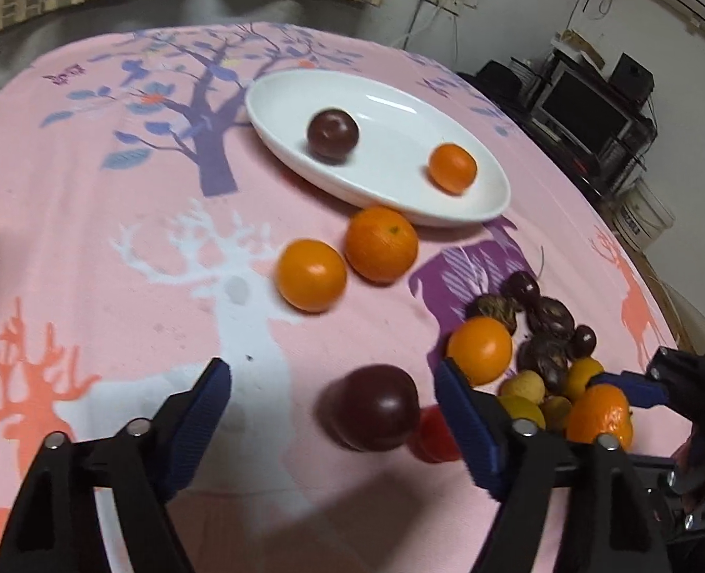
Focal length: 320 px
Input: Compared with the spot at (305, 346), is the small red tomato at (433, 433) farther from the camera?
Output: No
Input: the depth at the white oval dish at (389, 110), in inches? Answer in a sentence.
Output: The camera is separated from the white oval dish at (389, 110) by 13.3 inches.
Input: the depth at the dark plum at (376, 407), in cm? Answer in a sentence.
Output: Seen from the camera, the dark plum at (376, 407) lies at a depth of 11.7 centimeters.
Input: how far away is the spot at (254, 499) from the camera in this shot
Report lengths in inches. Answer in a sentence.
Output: From where the picture was taken, the spot at (254, 499) is about 4.2 inches away.
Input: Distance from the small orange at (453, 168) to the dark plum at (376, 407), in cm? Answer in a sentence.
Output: distance from the dark plum at (376, 407) to the small orange at (453, 168) is roughly 21.2 centimeters
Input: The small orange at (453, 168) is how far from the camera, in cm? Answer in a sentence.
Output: The distance between the lens and the small orange at (453, 168) is 25.0 centimeters.
